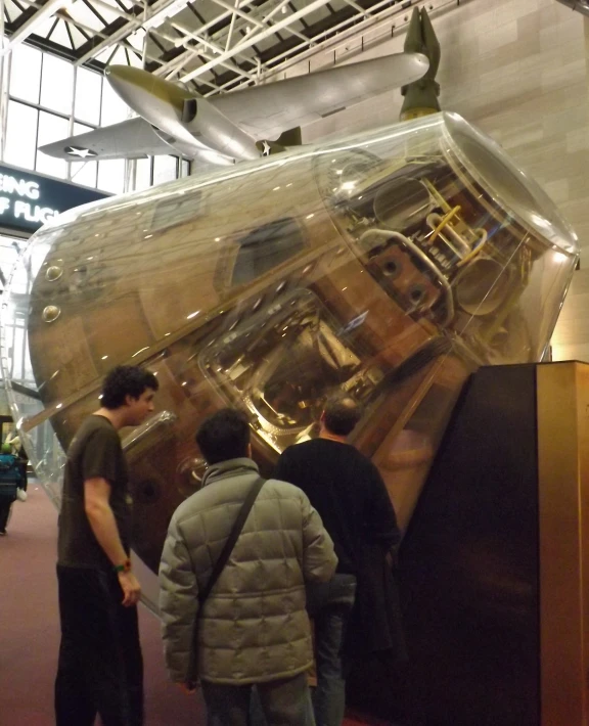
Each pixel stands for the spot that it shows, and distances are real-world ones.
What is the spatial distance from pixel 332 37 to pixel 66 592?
38.1 ft

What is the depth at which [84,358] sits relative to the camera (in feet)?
6.69

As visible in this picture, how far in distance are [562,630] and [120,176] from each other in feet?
46.8

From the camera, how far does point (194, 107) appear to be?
320 inches

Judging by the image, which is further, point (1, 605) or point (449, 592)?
point (1, 605)

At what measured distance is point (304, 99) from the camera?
909cm

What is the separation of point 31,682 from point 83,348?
4.45 feet

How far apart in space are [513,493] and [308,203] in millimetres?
1015

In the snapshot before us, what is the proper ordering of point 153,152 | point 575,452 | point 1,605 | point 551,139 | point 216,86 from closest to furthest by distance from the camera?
point 575,452 → point 1,605 → point 551,139 → point 153,152 → point 216,86

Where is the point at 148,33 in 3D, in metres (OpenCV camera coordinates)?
(-2.34, -5.30, 11.09)

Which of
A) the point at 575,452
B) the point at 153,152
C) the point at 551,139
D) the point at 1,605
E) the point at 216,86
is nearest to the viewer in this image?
the point at 575,452

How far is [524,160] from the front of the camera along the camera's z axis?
8789mm

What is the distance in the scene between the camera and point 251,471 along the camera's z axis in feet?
4.72

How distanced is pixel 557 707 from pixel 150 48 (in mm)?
13363

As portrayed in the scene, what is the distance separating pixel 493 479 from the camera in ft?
6.66

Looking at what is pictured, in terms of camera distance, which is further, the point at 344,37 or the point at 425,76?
the point at 344,37

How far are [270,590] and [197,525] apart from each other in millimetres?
194

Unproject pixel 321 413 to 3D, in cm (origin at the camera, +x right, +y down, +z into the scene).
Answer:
(7, 14, 190)

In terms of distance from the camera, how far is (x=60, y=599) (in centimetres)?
174

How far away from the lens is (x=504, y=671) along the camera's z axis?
1.96 metres

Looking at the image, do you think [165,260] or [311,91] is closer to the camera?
[165,260]

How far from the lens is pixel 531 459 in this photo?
1974 mm

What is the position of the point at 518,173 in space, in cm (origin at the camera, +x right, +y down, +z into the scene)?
(72, -61, 221)
